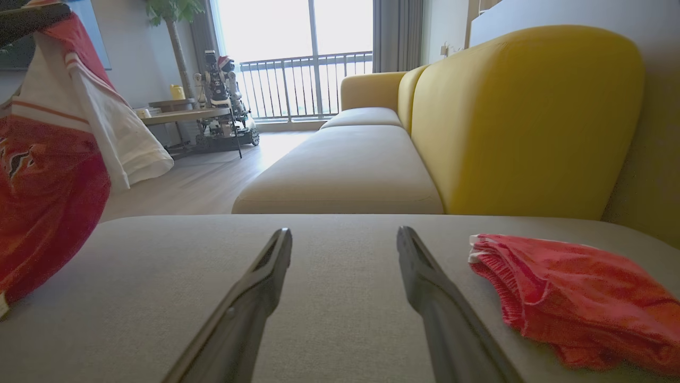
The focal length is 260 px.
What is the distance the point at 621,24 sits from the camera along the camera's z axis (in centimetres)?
48.9

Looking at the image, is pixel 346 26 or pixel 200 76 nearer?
pixel 200 76

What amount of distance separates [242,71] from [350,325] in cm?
458.4

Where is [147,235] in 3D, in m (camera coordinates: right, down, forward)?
(-0.337, 0.040, 0.453)

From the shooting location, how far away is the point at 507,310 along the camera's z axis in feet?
0.769

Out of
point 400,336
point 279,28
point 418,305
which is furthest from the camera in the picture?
point 279,28

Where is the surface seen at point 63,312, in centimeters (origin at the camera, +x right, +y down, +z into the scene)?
(-32.3, 11.6, 29.0)

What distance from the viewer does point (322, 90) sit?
3.892 m

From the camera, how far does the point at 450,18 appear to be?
1900 mm

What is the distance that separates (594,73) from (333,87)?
150.09 inches

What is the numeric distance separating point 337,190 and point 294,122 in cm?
365.7

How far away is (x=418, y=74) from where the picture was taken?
1.565 metres

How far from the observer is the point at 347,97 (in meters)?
2.835

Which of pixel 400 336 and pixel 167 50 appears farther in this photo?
pixel 167 50

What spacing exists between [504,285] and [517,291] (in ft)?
0.067

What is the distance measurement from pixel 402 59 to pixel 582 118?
136.59 inches

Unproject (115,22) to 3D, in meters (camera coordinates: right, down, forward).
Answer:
(-2.237, -1.893, 2.475)

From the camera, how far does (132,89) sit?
8.840 ft

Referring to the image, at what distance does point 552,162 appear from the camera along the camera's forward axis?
515mm

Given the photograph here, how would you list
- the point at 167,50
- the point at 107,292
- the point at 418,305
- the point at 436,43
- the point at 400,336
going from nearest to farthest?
the point at 418,305
the point at 400,336
the point at 107,292
the point at 436,43
the point at 167,50

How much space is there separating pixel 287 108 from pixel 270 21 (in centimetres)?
118.1

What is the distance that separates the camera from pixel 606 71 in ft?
1.430

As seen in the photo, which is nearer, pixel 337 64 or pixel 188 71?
pixel 188 71
